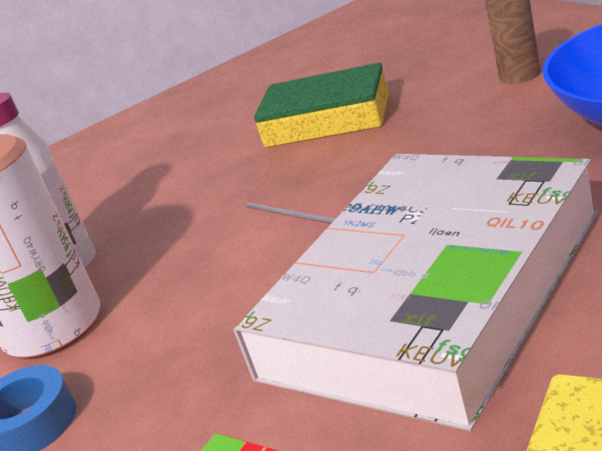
distance from camera to the point at (204, 267) in cm? Answer in a sentence. Answer: The point at (204, 267) has a depth from the camera of 56.5 cm.
If I'm looking through this camera, how far away is the book at pixel (423, 285) in cm? Answer in a sentence. Answer: The book at pixel (423, 285) is at a depth of 42.4 cm.
In terms of distance to the camera, which is greater: the point at (550, 225) or the point at (536, 57)? Answer in a sentence. Answer: Between the point at (550, 225) and the point at (536, 57), the object deeper in the scene is the point at (536, 57).
What distance is the can at pixel (9, 245) from the camera at in cm? Answer in a sentence. Answer: In camera coordinates, the can at pixel (9, 245) has a depth of 48.7 cm.
Find the distance between the point at (339, 285) and the camera. (Unit: cm) Use a full sentence. Answer: The camera's distance to the point at (339, 285) comes out to 44.2 cm.
Could you estimate how far the point at (270, 97) is from the camera in cm? Answer in a sentence. Answer: The point at (270, 97) lies at roughly 70.9 cm from the camera.
Depth reading at the point at (578, 92) in cm? Tell me briefly. Answer: The depth of the point at (578, 92) is 59.2 cm.
Depth estimate for the point at (73, 326), please. (Unit: cm) Tell me briefly. Answer: The depth of the point at (73, 326) is 52.2 cm.
